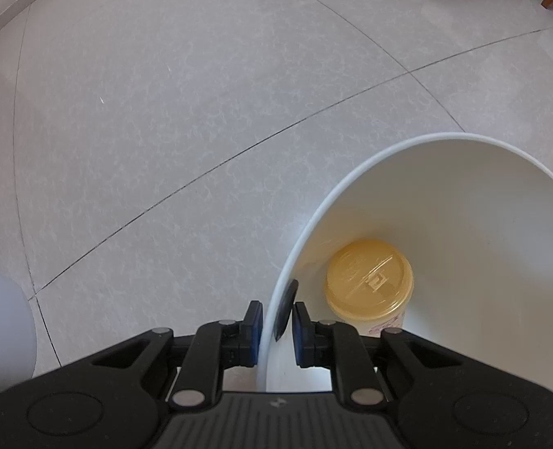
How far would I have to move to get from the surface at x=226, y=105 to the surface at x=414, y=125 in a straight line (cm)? ~29.2 cm
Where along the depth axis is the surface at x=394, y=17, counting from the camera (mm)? ~506 mm
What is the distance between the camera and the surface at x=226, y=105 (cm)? ~44.2 cm
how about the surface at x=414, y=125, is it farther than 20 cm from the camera yes
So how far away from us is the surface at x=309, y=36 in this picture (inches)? ~19.1 in
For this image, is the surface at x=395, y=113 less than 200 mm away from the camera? no
